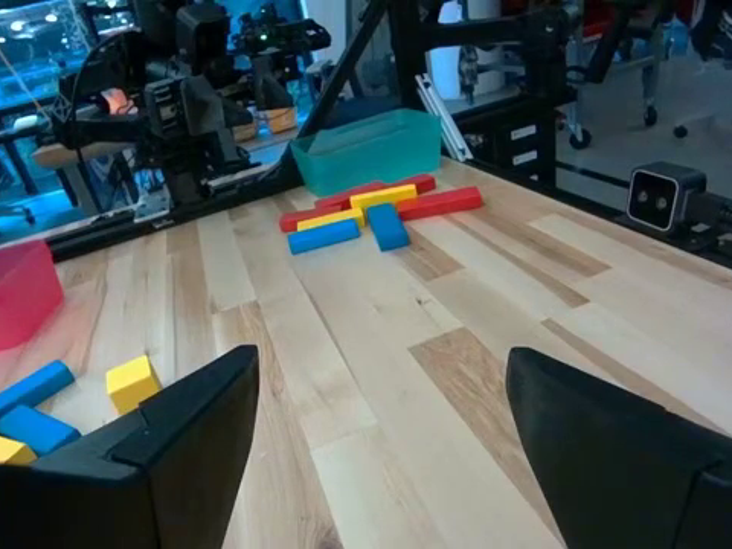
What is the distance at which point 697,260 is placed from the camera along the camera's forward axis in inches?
13.32

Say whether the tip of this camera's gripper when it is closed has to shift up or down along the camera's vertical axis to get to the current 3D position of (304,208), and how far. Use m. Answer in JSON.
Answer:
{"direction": "up", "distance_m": 0.096}

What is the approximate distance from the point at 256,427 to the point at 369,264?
0.559 feet

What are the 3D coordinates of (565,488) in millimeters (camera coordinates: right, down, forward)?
(33, 36, 84)

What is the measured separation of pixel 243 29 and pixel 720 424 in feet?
1.829

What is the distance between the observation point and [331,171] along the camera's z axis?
1.949 ft

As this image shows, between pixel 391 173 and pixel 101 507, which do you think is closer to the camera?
pixel 101 507

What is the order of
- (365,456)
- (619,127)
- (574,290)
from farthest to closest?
(619,127), (574,290), (365,456)

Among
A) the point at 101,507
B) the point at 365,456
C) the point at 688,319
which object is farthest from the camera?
the point at 688,319

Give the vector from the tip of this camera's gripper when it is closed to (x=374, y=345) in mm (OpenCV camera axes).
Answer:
(1, 26, 211)

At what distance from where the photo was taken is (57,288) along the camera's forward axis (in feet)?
1.493

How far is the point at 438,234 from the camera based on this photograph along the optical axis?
425 mm

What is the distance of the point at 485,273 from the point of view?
36.6 cm

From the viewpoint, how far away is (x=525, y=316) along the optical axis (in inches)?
12.63

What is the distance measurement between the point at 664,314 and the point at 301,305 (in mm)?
237

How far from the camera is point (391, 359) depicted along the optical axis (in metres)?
0.309

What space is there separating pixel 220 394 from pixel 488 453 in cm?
19.6

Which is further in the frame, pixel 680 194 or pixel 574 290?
pixel 680 194

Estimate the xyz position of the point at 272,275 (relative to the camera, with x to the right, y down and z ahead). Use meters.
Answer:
(-0.080, 0.001, 0.418)

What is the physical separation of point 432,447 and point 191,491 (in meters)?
0.200

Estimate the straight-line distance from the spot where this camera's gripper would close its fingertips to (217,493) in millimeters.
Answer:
45

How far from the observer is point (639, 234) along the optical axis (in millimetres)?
375

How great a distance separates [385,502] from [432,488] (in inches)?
0.91

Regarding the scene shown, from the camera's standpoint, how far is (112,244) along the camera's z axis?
21.93 inches

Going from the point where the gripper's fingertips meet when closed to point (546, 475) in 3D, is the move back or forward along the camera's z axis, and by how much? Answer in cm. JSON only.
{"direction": "back", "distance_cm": 2.0}

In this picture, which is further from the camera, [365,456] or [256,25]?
[256,25]

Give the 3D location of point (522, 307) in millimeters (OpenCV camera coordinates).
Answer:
(101, 21, 328)
